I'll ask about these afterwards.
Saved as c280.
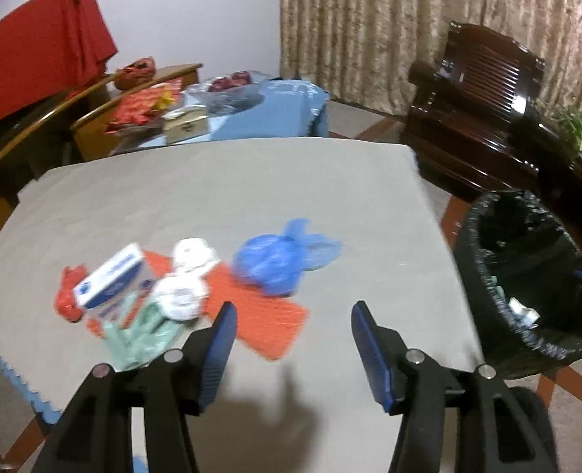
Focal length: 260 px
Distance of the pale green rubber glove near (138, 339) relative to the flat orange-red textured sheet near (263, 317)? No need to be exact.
approximately 6 in

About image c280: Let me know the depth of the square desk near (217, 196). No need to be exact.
approximately 17 in

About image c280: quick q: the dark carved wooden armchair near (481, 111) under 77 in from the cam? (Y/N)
Y

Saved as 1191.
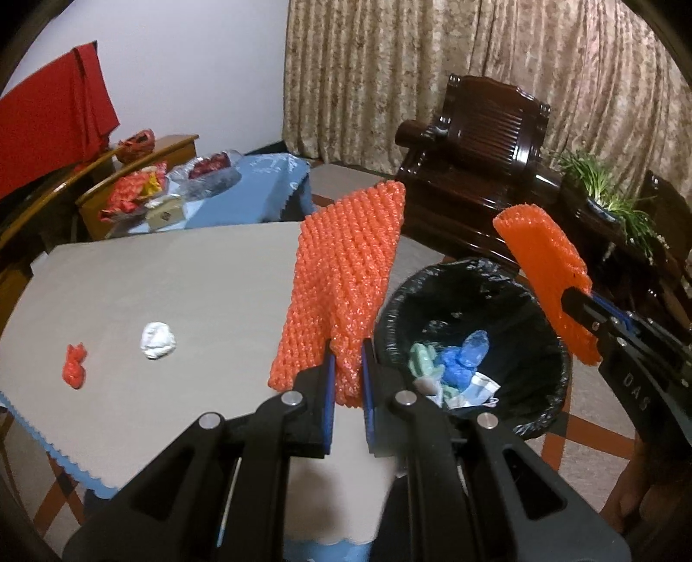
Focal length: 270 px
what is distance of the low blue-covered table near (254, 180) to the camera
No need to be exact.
approximately 32 in

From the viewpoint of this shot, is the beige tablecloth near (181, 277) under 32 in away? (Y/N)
Y

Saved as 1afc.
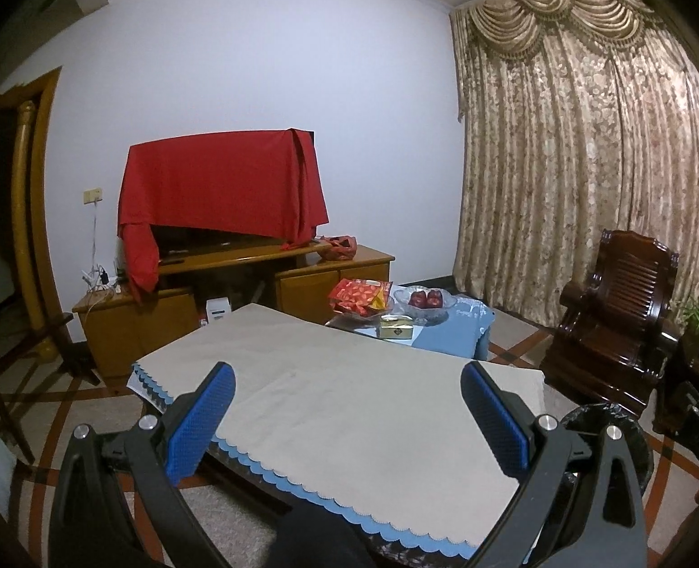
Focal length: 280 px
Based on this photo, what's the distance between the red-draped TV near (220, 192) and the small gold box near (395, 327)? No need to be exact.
approximately 46 in

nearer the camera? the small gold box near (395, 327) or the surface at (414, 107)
the small gold box near (395, 327)

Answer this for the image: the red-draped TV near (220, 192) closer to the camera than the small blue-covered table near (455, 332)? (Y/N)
N

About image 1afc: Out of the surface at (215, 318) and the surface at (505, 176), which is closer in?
the surface at (215, 318)

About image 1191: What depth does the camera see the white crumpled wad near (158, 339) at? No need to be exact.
approximately 13 in

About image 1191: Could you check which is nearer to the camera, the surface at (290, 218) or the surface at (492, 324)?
the surface at (492, 324)

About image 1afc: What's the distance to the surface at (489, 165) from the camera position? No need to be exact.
approximately 91 in

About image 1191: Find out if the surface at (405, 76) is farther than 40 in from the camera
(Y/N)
Y

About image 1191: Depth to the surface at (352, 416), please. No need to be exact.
approximately 12 in

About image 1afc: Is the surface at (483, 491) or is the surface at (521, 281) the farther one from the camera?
the surface at (521, 281)

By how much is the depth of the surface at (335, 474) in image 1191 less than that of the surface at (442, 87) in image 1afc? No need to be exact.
77 in

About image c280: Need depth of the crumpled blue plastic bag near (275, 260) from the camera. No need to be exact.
approximately 11 in

